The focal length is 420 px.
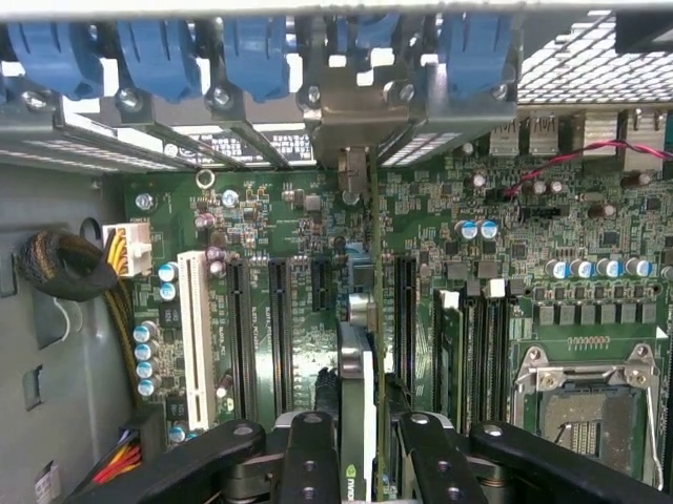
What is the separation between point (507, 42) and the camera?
7.6 centimetres

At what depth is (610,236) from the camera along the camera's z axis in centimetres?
20.4

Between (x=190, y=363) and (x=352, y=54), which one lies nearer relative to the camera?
(x=352, y=54)

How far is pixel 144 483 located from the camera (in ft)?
0.25

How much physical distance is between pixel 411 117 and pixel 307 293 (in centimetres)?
12.8

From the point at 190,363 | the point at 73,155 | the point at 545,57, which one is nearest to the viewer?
the point at 545,57

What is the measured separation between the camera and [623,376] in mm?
211

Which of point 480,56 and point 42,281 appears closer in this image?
point 480,56

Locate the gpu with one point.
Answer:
[359, 358]

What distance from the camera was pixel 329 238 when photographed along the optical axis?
20.4cm

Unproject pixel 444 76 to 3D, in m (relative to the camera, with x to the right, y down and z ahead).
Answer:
(0.023, -0.039, 0.089)

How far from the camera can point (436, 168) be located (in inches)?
7.88

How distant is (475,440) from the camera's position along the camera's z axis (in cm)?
9.7

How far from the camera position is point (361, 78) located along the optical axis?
89mm

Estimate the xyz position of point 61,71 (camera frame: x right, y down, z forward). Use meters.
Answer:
(-0.053, -0.036, 0.079)

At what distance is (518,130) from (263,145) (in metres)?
0.12

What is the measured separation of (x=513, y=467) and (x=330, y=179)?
0.14 meters

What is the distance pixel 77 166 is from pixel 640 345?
0.27 metres

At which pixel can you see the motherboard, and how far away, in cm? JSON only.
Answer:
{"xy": [285, 221], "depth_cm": 20.3}
